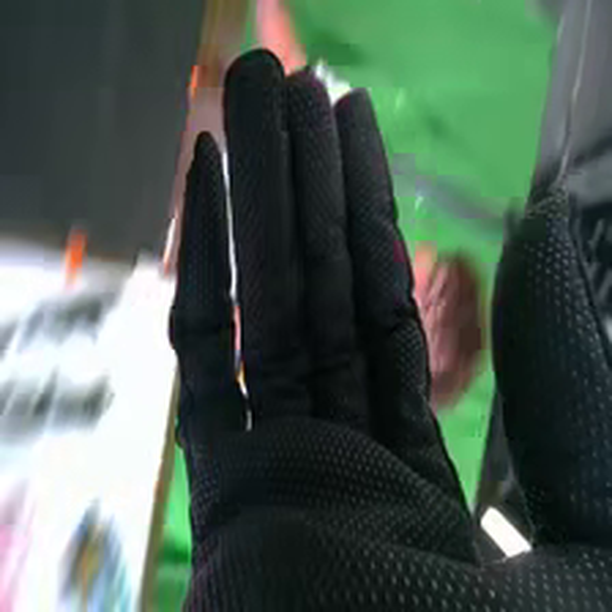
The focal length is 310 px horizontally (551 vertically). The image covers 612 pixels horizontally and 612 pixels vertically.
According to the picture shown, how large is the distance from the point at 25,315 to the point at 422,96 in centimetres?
149.2

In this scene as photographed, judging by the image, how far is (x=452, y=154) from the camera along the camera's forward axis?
56.48 inches

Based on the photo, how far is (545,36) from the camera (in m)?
1.38

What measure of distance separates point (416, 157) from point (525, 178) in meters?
0.54

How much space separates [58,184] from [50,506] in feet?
0.38

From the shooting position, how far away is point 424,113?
1.40 metres

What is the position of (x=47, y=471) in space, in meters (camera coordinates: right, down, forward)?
(-0.164, 0.059, 0.192)

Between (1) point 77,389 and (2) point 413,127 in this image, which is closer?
(1) point 77,389

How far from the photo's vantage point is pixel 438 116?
141.0cm

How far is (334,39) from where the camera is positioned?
4.181ft

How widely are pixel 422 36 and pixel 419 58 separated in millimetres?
52

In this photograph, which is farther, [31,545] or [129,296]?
[129,296]

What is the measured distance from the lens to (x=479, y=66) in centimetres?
139.2

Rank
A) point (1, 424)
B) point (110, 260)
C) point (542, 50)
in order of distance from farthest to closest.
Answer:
point (542, 50)
point (110, 260)
point (1, 424)

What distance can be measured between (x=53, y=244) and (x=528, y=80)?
1.78 metres

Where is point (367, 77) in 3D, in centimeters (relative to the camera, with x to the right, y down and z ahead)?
(25.5, -55.4, 134.2)

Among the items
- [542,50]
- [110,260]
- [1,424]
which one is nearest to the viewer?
[1,424]

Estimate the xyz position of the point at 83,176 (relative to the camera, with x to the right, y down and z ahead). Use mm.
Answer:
(-143, -45, 194)

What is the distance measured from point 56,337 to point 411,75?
4.785 feet

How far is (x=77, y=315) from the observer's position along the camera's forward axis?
0.665ft

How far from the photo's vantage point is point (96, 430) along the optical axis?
9.19 inches

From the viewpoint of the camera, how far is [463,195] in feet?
4.77
